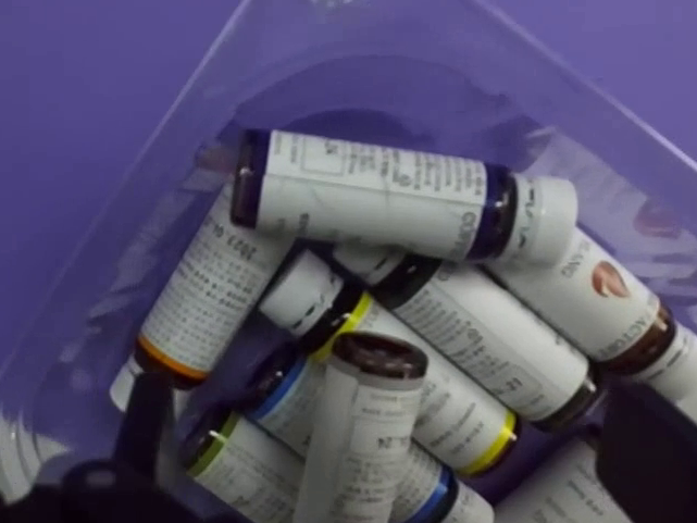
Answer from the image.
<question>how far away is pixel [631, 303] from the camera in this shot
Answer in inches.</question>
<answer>8.6 in or so.</answer>
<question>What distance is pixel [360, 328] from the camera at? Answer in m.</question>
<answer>Looks like 0.213 m.</answer>
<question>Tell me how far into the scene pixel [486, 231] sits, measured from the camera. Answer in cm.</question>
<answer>Somewhere near 18.8 cm.</answer>
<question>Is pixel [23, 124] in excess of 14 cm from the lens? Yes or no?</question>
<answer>yes</answer>
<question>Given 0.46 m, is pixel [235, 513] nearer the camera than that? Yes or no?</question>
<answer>yes</answer>
